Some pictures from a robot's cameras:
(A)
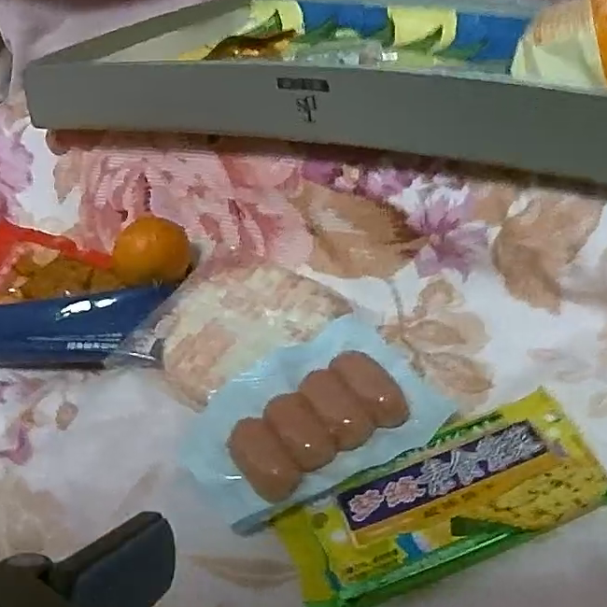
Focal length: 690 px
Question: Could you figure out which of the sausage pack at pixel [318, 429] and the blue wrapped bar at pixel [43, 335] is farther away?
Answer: The blue wrapped bar

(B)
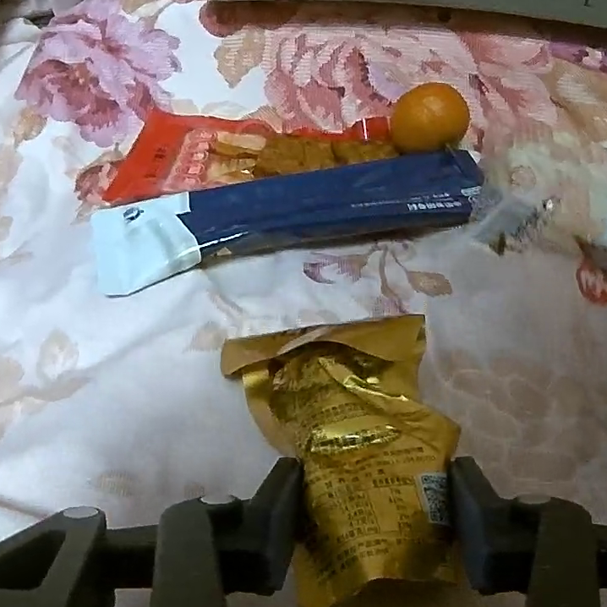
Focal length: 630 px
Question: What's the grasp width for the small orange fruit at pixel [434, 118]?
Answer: 37 mm

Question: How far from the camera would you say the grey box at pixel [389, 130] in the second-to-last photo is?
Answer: 270 mm

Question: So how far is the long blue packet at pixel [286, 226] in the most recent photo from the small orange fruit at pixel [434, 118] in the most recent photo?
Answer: 87 mm

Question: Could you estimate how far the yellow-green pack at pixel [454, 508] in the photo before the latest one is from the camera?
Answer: 219 mm

